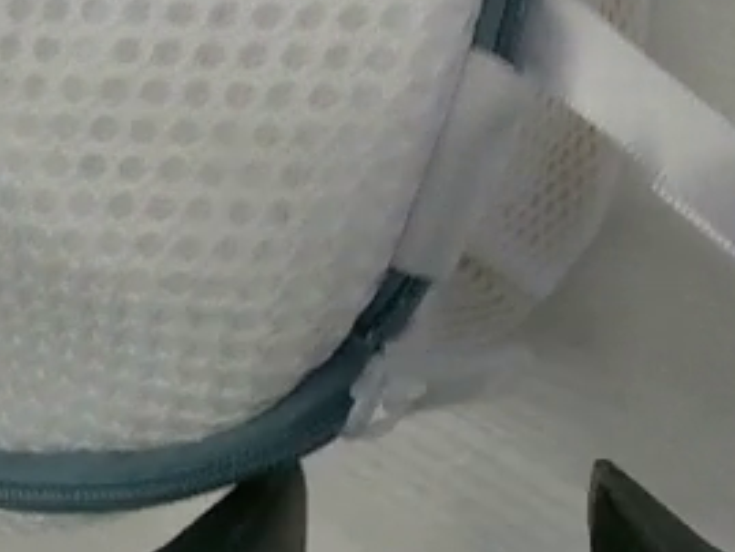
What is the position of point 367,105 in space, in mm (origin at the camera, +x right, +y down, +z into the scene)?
(0, -17, 107)

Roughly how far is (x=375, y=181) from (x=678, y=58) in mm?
142

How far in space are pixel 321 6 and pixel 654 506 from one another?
0.206 feet

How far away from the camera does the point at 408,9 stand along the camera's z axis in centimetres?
10.6

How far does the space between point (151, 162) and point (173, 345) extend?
0.062ft

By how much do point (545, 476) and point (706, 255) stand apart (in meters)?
0.062

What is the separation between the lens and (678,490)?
0.754ft

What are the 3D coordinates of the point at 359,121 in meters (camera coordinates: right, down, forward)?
(-0.001, -0.015, 0.108)

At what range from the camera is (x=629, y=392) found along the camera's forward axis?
0.769ft

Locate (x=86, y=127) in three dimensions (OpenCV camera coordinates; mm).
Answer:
(-27, -14, 108)

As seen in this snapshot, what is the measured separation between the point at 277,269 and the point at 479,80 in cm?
2.8

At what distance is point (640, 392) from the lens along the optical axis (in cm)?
23.3

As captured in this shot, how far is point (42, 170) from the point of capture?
10.9 centimetres

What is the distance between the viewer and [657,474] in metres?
0.232

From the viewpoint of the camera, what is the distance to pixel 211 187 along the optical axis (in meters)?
0.109

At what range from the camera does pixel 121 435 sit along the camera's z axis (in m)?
0.119

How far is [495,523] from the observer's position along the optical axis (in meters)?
0.248
